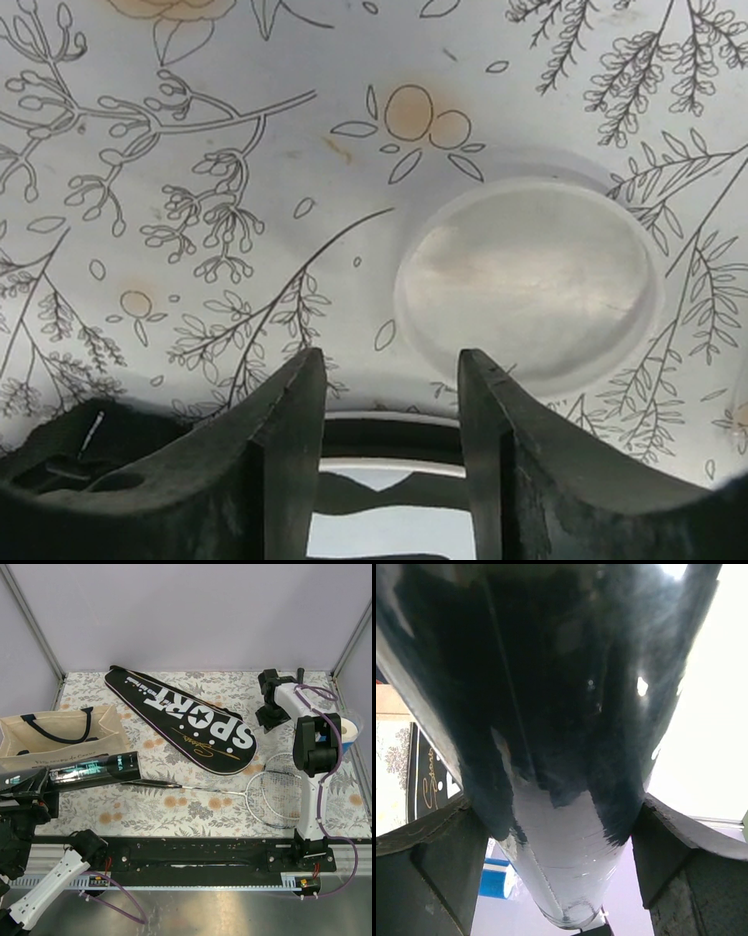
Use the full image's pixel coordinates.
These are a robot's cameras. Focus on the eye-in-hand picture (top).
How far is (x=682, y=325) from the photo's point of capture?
0.167 meters

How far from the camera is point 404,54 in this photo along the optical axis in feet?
0.456

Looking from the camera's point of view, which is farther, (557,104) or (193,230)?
(193,230)

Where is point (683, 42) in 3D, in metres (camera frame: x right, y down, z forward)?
(0.064, -0.049, 0.131)

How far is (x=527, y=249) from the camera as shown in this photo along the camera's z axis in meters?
0.160

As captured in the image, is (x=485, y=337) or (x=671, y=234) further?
(x=485, y=337)

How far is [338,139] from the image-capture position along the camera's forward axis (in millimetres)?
150

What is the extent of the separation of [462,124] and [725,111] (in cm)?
5.7

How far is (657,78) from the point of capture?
135mm

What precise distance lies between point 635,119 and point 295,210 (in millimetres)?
81

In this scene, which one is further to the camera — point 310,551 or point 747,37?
point 310,551

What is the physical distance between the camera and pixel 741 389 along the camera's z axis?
0.176 metres

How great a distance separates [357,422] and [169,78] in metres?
0.105

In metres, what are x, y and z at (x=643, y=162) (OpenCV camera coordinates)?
(0.061, -0.027, 0.145)

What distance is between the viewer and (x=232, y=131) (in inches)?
5.99

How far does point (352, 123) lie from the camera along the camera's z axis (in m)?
0.148

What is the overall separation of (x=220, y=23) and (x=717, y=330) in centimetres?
14.3

